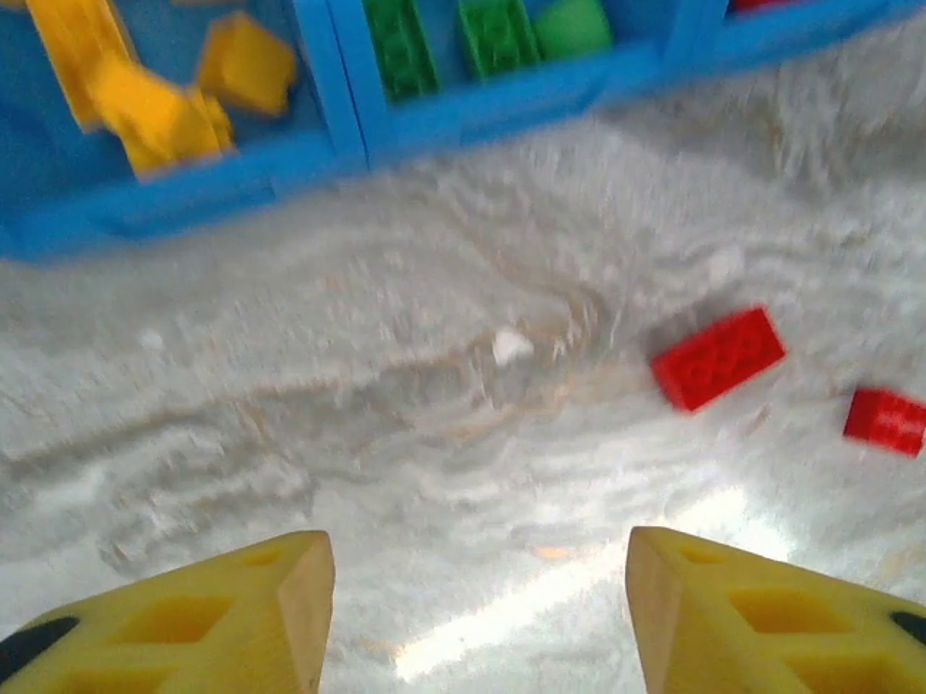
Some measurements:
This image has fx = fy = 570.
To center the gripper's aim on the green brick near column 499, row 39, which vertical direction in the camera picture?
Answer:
up
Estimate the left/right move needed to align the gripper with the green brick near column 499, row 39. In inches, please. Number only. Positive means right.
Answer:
+0.4
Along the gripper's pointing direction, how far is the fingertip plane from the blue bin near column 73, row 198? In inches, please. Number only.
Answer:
6.2
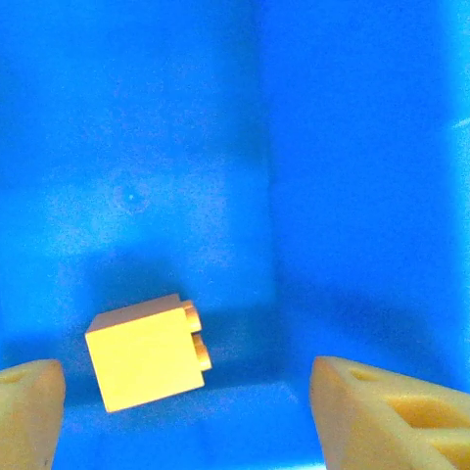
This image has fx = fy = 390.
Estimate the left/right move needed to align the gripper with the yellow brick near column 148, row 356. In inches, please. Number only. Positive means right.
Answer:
-0.5
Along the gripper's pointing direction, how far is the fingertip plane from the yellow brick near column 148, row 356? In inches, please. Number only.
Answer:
1.6
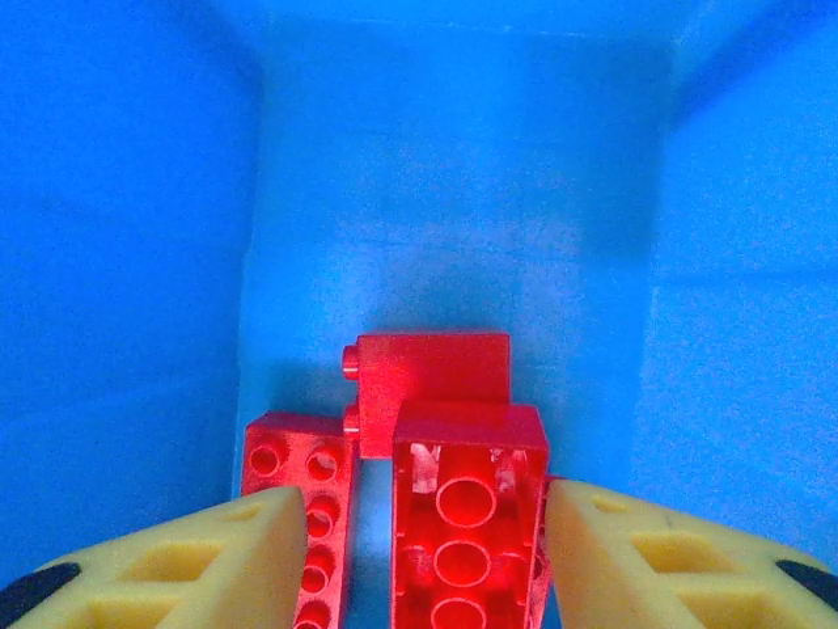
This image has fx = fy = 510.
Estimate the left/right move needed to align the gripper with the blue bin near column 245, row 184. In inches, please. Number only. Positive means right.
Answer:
-2.1
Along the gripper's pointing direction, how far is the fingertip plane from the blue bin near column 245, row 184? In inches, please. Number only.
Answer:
3.4
